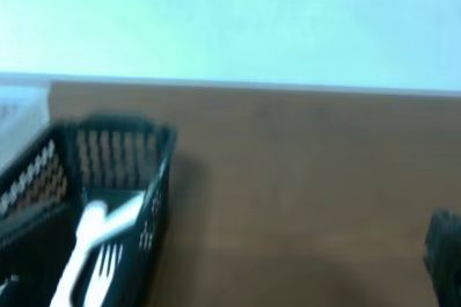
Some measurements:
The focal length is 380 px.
[request] Depth to the white plastic fork at x=109, y=254, please. (Unit: centimetres) No need to be exact.
[reply] 32 centimeters from the camera.
[request] you're the gripper. is the black basket at x=96, y=158 less than 15 centimeters from your fingertips?
[reply] nope
[request] State whether the white plastic fork at x=109, y=254 appears left or right of the gripper.
[reply] That's left.
